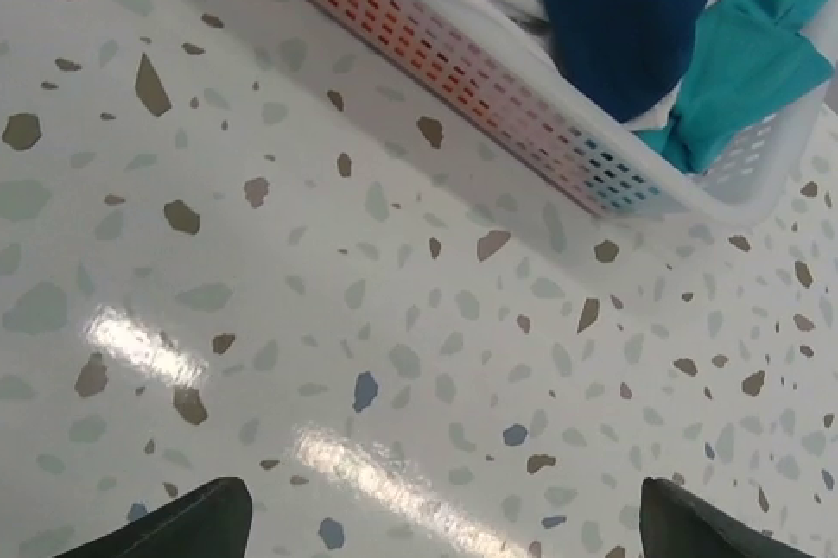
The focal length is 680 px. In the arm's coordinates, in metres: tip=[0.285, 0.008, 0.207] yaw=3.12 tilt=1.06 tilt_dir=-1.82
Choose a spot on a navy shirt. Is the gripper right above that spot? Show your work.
Navy shirt: pixel (626, 30)
Going straight down, the gripper lands at: (302, 496)
Error right in the picture ≈ 0.113 m
Error up in the picture ≈ 0.205 m
Picture right, in the arm's axes = (cos(yaw), sin(yaw)) = (cos(3.12), sin(3.12)) = (-1.000, 0.022)
Picture up, in the arm's axes = (-sin(yaw), cos(yaw)) = (-0.022, -1.000)
Move = error right · picture right + error up · picture up = 0.113 · (-1.000, 0.022) + 0.205 · (-0.022, -1.000) = (-0.118, -0.203) m
New position = tip + move = (0.285, 0.008) + (-0.118, -0.203) = (0.167, -0.195) m
Length of the move = √((-0.118)² + (-0.203)²) = 0.235 m
Lined up (within 0.02 m)? 0.235 ≥ 0.02, so no
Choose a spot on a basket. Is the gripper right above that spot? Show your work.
Basket: pixel (486, 82)
Going straight down, the gripper lands at: (302, 496)
Error right in the picture ≈ 0.073 m
Error up in the picture ≈ 0.211 m
Picture right, in the arm's axes = (cos(yaw), sin(yaw)) = (cos(3.12), sin(3.12)) = (-1.000, 0.022)
Picture up, in the arm's axes = (-sin(yaw), cos(yaw)) = (-0.022, -1.000)
Move = error right · picture right + error up · picture up = 0.073 · (-1.000, 0.022) + 0.211 · (-0.022, -1.000) = (-0.078, -0.209) m
New position = tip + move = (0.285, 0.008) + (-0.078, -0.209) = (0.207, -0.201) m
Length of the move = √((-0.078)² + (-0.209)²) = 0.223 m
Lined up (within 0.02 m)? 0.223 ≥ 0.02, so no
